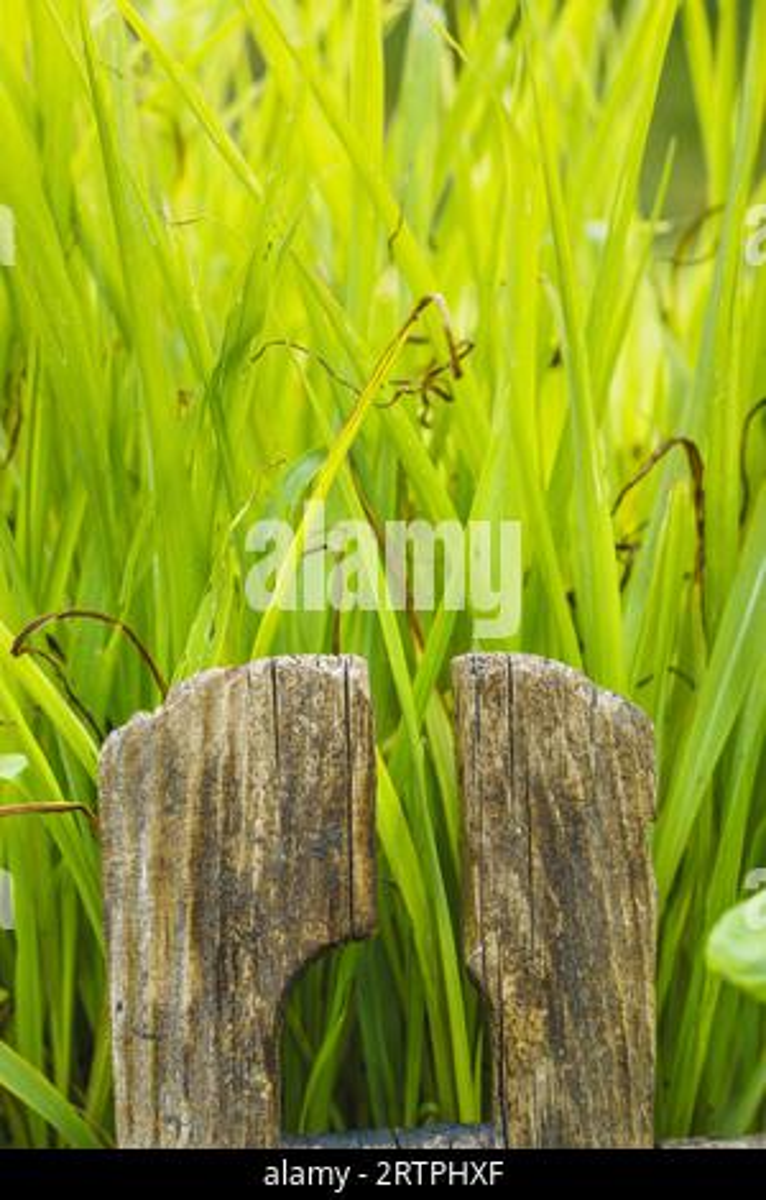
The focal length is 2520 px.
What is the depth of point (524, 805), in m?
1.140
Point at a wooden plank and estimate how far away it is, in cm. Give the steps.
Pixel: (560, 900)
Edges: (534, 660), (585, 1145)
Apparent size = √((585 - 534)² + (1145 - 660)²) = 488 px
Real size ≈ 22.0 cm
Depth = focal length · real size / apparent size = 2520 · 22.0 / 488 = 113.6 cm
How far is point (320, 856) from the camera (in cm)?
111.9
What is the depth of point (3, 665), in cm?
119.8
